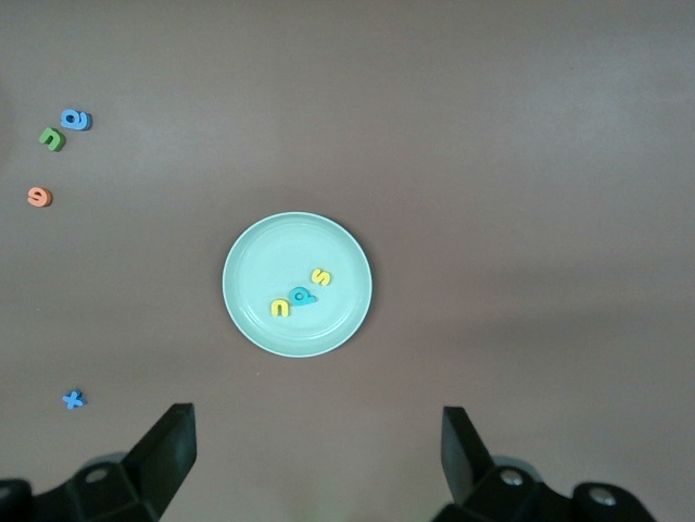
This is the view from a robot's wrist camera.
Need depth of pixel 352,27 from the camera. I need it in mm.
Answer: 523 millimetres
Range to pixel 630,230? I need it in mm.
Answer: 561 millimetres
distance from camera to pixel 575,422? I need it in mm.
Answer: 614 millimetres
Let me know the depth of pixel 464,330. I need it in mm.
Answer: 592 millimetres
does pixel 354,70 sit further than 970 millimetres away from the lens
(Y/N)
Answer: N
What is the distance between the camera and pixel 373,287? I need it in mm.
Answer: 583 millimetres
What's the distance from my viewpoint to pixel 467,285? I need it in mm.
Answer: 580 millimetres
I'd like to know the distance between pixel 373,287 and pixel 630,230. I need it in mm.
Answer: 355 millimetres
